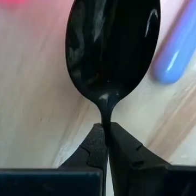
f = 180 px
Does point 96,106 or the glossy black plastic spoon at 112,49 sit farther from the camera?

point 96,106

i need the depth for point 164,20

about 10.7 cm

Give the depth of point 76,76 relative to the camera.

about 9.6 cm

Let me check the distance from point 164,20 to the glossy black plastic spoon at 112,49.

about 4.0 cm

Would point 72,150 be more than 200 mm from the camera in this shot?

nope

